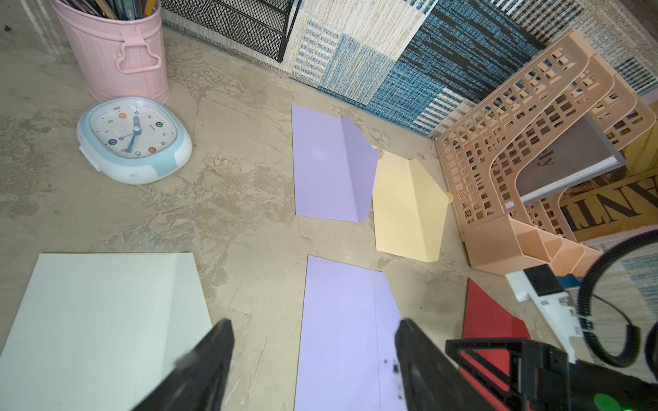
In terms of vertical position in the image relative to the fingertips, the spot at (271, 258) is further up.
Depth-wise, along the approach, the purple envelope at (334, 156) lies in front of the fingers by 35.4 centimetres.
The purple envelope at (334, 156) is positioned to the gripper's right.
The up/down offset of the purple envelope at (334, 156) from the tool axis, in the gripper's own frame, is 3.8 centimetres down.
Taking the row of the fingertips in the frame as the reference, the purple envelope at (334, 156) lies above it.
